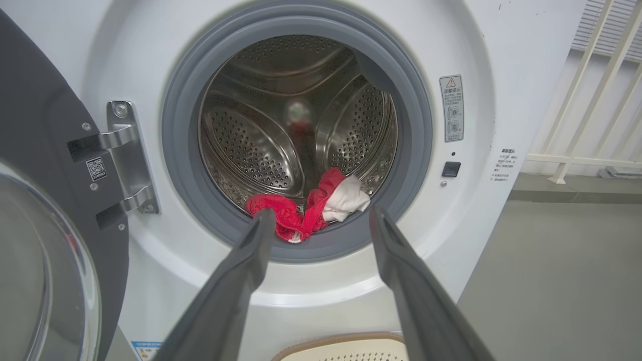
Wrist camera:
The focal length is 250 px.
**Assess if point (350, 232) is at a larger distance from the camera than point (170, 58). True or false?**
True.

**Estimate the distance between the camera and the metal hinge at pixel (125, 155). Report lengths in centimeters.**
26.9

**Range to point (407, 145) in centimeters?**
32.2

